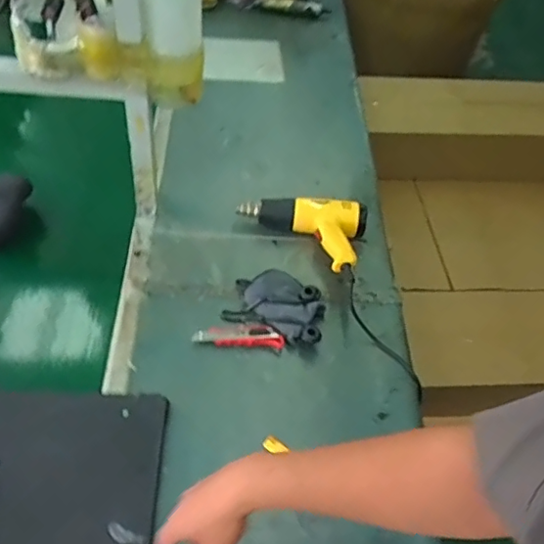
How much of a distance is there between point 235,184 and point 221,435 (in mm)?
621

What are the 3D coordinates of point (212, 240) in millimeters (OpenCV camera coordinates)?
(-125, -67, 1211)

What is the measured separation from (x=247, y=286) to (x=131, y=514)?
1.513ft

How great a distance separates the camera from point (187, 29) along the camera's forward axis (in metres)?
0.978

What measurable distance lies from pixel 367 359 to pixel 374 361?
0.51 inches

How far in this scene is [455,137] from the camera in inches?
86.11

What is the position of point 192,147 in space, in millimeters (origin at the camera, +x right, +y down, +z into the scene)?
(-184, -288, 1324)

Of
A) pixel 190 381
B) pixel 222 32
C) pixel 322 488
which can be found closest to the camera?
pixel 322 488

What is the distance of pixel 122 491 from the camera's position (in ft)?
2.728

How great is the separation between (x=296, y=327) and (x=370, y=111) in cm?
128.8

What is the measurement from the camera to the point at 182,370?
3.250 feet

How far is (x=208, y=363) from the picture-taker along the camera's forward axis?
1.007 meters

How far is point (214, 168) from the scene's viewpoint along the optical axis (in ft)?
4.368

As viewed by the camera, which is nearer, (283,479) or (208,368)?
(283,479)

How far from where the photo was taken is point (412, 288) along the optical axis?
1.881 m

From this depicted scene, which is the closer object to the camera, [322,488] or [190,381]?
[322,488]

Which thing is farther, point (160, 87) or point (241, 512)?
point (160, 87)

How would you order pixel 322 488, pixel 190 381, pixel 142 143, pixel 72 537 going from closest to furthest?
1. pixel 322 488
2. pixel 72 537
3. pixel 190 381
4. pixel 142 143

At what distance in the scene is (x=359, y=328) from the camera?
1084 mm

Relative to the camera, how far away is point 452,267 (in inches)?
71.24

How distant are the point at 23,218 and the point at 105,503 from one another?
0.615m

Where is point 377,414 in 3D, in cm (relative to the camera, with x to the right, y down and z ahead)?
(18.2, 24.7, 99.2)

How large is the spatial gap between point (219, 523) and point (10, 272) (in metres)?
0.799
